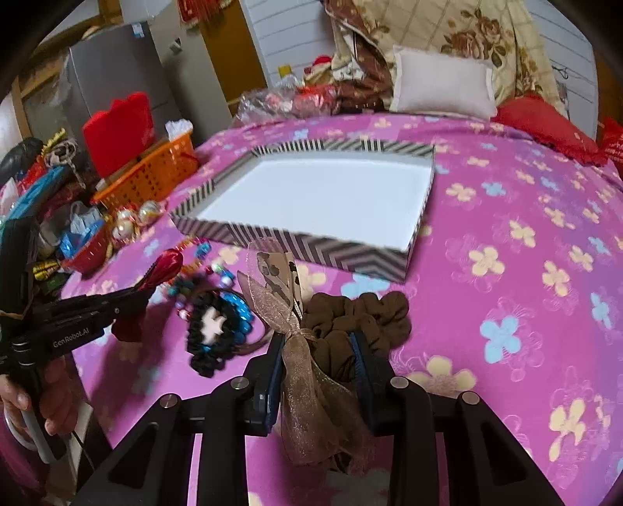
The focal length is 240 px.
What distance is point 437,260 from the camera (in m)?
0.190

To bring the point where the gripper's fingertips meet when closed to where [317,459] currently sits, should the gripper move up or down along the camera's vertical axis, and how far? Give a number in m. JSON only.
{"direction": "down", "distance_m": 0.037}

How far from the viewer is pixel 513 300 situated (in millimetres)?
144

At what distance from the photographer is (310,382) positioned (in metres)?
0.091

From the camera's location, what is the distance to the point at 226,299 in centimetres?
20.1

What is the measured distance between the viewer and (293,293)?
133mm

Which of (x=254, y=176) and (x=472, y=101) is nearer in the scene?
(x=254, y=176)

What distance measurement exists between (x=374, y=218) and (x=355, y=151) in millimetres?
162

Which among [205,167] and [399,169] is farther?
[205,167]

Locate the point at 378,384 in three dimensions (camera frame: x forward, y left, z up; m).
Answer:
(0.075, -0.022, -0.037)

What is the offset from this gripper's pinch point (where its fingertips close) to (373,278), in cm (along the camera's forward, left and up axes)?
(6.4, -4.9, 3.5)

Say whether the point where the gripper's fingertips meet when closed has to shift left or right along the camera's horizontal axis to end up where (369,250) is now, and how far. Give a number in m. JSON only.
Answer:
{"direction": "right", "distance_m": 0.039}

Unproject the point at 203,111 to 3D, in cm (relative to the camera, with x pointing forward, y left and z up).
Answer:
(125.1, 76.2, 114.6)

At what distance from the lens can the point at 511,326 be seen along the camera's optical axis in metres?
0.131

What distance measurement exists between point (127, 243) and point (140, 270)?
0.156 metres

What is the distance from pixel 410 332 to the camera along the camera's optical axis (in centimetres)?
15.5

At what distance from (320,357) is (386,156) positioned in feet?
1.045

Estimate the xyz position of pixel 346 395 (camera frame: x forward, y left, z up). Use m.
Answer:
(0.090, -0.014, -0.049)

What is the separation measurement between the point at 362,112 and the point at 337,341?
912 mm

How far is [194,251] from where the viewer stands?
0.951ft

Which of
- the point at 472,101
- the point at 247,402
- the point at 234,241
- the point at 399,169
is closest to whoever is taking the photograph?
the point at 247,402

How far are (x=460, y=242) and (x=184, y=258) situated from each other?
323mm

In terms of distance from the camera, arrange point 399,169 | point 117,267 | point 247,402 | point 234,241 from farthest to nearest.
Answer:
1. point 117,267
2. point 399,169
3. point 234,241
4. point 247,402

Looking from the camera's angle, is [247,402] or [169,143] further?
[169,143]

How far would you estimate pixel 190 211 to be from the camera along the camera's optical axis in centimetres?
33.4

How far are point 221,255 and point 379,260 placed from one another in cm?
18.2

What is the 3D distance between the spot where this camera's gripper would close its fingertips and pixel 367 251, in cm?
7.9
